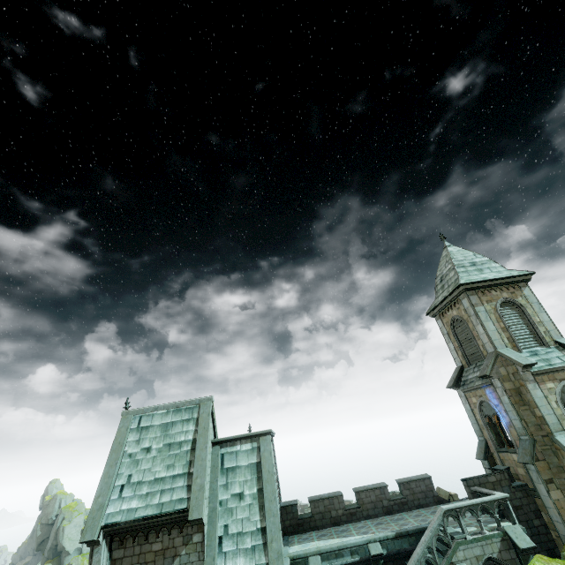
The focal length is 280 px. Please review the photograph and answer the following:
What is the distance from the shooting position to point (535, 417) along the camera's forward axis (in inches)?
645

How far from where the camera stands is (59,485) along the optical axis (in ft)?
246

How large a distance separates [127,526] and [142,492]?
1339 millimetres

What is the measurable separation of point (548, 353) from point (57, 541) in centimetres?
8728

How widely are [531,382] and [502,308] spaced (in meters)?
5.32

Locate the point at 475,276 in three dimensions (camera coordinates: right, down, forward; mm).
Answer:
(14606, -434, 21391)

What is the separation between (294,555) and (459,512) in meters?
8.78

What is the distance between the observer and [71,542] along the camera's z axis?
56.8 meters

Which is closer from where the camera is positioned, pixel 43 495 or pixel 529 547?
pixel 529 547

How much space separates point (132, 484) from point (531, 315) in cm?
2684

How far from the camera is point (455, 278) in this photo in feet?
73.4

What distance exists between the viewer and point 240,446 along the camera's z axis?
1688 centimetres

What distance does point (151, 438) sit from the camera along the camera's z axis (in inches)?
643

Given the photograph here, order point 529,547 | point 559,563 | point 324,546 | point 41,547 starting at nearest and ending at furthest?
point 559,563 < point 529,547 < point 324,546 < point 41,547

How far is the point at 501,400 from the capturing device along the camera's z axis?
58.4ft

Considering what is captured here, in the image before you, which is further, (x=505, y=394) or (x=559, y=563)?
(x=505, y=394)

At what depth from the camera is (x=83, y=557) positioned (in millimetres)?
55875

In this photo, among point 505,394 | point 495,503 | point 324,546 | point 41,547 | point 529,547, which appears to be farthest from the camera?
point 41,547

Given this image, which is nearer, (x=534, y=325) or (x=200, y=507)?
(x=200, y=507)

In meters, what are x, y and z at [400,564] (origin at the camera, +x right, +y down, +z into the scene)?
(6.29, 15.06, 15.09)

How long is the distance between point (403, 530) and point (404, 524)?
4.22 ft

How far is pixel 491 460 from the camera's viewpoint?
1916cm

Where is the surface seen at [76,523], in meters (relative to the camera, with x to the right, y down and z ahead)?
(-43.03, 50.22, 58.97)
